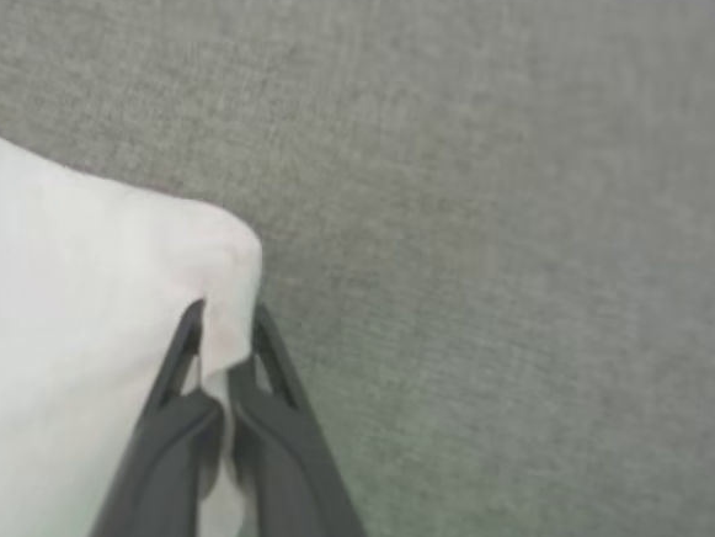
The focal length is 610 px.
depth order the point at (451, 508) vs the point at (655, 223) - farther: The point at (655, 223)
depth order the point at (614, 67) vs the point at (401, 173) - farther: The point at (614, 67)
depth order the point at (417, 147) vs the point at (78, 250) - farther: The point at (417, 147)
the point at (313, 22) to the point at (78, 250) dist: 0.073 m
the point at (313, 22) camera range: 0.137 m
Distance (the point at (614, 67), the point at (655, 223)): 0.039 m
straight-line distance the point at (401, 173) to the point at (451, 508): 0.071 m
